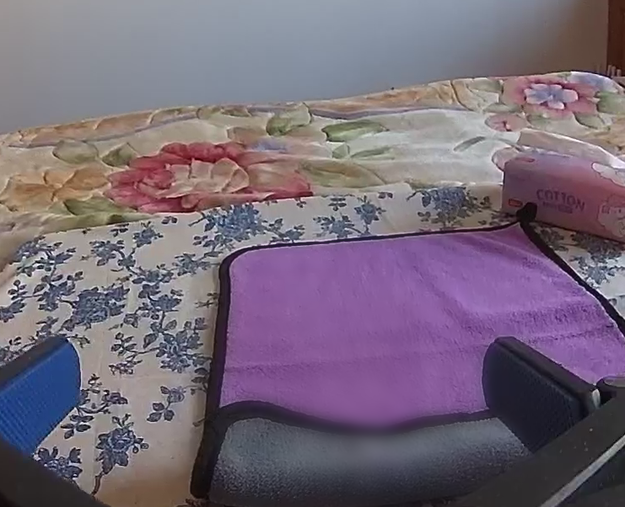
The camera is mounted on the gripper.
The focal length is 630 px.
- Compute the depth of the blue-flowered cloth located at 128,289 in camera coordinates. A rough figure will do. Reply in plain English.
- Its depth is about 51cm.
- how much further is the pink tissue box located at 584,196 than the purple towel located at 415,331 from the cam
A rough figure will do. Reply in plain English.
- 12cm.
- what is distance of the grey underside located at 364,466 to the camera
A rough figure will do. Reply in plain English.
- Roughly 29cm from the viewpoint.
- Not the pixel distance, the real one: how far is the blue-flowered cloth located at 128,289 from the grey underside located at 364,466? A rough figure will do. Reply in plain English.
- I get 29cm.
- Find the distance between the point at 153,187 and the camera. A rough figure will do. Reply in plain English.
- The depth is 78cm.
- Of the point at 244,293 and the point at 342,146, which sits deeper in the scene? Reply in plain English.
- The point at 342,146, by depth.
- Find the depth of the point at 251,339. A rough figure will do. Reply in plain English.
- Its depth is about 43cm.
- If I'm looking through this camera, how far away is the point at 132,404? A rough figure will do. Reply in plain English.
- Somewhere near 37cm.
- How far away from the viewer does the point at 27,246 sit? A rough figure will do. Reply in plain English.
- Approximately 59cm.
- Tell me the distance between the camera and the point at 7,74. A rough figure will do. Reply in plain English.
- The point at 7,74 sits about 161cm away.
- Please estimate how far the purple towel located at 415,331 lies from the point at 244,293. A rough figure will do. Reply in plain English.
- Just about 14cm.
